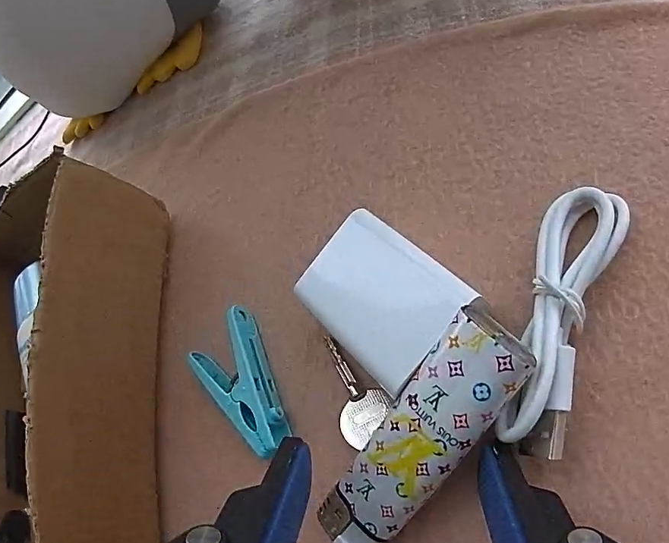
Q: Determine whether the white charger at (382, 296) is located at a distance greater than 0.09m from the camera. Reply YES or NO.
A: YES
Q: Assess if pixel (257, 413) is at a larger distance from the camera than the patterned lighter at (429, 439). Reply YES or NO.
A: YES
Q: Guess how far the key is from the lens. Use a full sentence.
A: From the lens, the key is about 0.139m away.
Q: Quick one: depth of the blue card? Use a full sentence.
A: There isn't a blue card in this view.
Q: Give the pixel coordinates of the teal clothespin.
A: (242, 382)
